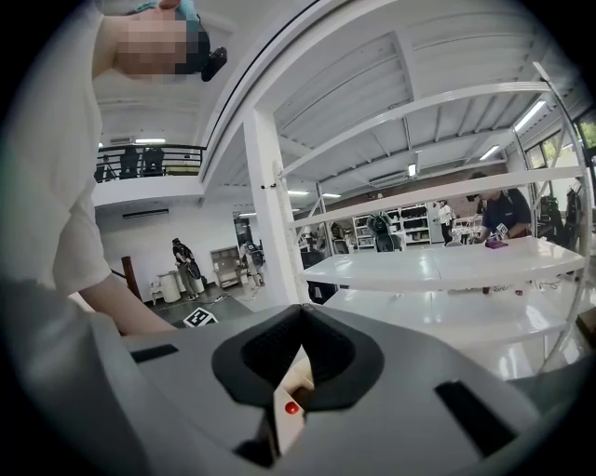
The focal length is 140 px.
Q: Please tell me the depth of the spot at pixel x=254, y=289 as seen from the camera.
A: 3.58 m
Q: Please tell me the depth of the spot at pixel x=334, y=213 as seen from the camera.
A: 0.82 m
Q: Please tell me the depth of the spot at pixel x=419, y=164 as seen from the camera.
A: 3.21 m
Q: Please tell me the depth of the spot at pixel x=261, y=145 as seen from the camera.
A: 1.08 m
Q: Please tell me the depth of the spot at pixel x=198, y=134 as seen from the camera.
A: 3.52 m
